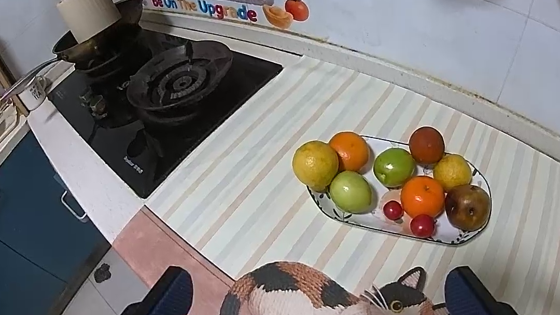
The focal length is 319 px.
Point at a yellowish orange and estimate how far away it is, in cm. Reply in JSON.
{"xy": [315, 164], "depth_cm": 41.3}
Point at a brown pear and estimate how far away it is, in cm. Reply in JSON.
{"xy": [469, 206], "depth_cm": 37.3}
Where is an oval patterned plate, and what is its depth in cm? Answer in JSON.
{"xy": [457, 240], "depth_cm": 39.6}
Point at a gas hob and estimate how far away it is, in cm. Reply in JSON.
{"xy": [169, 104], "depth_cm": 54.1}
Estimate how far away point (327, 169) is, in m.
0.418
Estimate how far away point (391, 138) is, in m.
0.538
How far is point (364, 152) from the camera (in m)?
0.459
